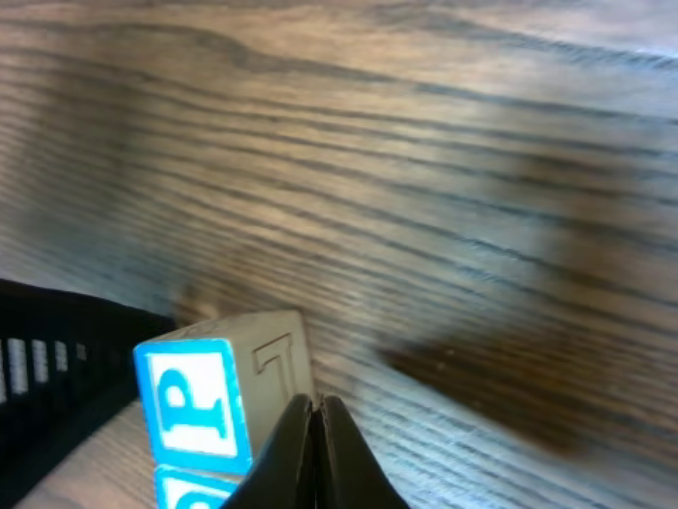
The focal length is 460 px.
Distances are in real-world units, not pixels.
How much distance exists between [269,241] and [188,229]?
0.029 meters

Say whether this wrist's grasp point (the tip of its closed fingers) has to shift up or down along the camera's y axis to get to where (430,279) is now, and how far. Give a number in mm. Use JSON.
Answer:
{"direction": "up", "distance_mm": 29}

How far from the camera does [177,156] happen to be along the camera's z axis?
0.134 m

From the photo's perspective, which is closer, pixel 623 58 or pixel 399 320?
pixel 623 58

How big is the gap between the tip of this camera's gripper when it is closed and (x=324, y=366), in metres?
0.026

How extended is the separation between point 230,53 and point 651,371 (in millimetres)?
122

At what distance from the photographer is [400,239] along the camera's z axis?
10.8cm

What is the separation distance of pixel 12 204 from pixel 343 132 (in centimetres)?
14.5

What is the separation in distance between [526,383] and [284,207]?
70mm

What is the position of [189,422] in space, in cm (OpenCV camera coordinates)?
(-3.3, 3.7, 10.1)

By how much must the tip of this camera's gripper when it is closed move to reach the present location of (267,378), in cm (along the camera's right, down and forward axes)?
(-1.1, -0.6, 0.9)

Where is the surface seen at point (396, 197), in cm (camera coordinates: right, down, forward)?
(1.3, -1.3, 10.7)

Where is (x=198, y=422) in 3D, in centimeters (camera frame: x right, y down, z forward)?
(-3.1, 3.7, 10.0)

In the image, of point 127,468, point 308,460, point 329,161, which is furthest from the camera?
point 127,468

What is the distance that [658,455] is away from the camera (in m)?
0.091

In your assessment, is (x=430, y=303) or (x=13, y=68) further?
(x=13, y=68)

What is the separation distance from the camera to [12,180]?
0.171 meters

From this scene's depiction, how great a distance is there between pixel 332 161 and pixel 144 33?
7.5 centimetres

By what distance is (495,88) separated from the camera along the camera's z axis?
0.096 metres

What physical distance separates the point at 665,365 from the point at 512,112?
56 mm

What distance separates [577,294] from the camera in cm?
9.4

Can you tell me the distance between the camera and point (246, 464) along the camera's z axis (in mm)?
95

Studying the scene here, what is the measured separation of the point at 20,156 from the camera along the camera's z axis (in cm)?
16.7

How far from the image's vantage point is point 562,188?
0.305 feet

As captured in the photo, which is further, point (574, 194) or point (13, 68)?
point (13, 68)

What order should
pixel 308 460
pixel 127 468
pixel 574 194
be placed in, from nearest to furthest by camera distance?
pixel 308 460 < pixel 574 194 < pixel 127 468

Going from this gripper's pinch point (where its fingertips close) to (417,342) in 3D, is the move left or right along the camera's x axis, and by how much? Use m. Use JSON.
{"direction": "right", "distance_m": 0.024}
